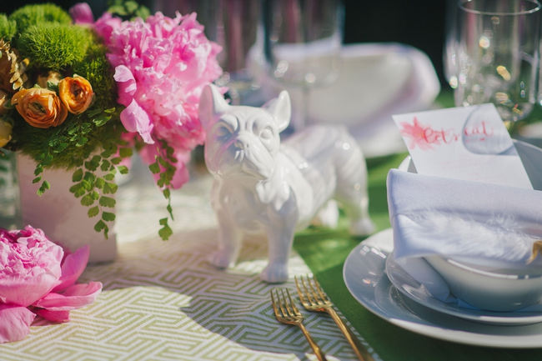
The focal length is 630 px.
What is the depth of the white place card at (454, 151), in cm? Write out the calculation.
Edge pixels: (392, 116), (533, 188)
Actual size ≈ 20.1 cm
Size in pixels = sqrt((533 - 392)^2 + (188 - 116)^2) = 158 px
Distance = focal length * actual size / size in pixels = 630 * 20.1 / 158 = 80.1 cm
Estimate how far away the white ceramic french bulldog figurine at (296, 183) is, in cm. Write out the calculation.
Edge pixels: (283, 90), (283, 282)
Actual size ≈ 25.2 cm
Size in pixels = 282 - 90 = 192 px
Distance = focal length * actual size / size in pixels = 630 * 25.2 / 192 = 82.7 cm
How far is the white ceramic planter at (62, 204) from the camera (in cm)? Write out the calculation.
Edge pixels: (17, 154), (113, 260)
Actual size ≈ 18.9 cm
Size in pixels = sqrt((113 - 17)^2 + (260 - 154)^2) = 143 px
Distance = focal length * actual size / size in pixels = 630 * 18.9 / 143 = 83.3 cm
